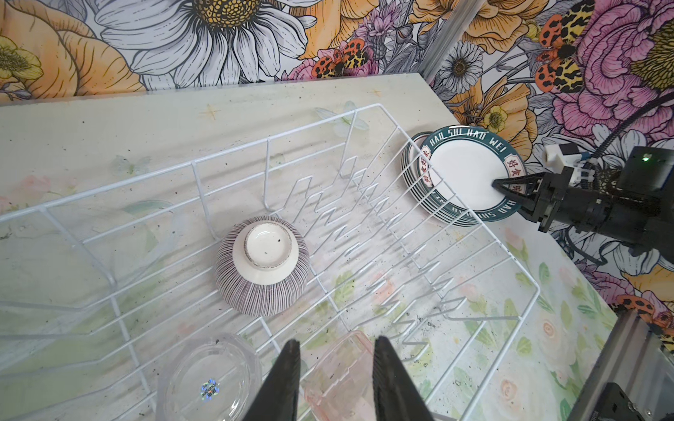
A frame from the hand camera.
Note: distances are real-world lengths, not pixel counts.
Distance between the spot at (55, 109) and the spot at (133, 246) please 22.8 cm
Distance between the spot at (104, 35) and the spot at (277, 99) please 25.2 cm
Distance between the spot at (606, 250) and the spot at (460, 316) please 42.9 cm
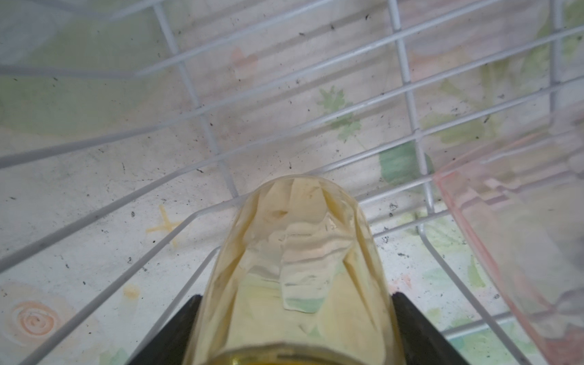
Distance between the spot at (406, 237) and the spot at (446, 150) please 6.5 cm
Distance between the spot at (291, 153) and the spot at (163, 350) please 11.3 cm
Distance between the spot at (195, 201) and the spot at (386, 32) please 16.0 cm
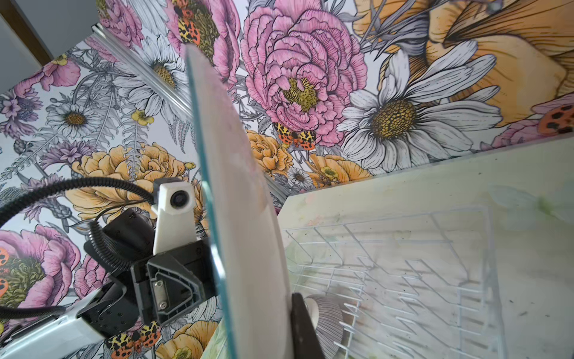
Distance between the spot at (371, 348) and the spot at (386, 338) please 3.0 cm
Distance between the spot at (184, 278) and the spot at (184, 124) please 80.7 cm
Distance between the spot at (118, 319) and the spot at (438, 230) please 52.1 cm
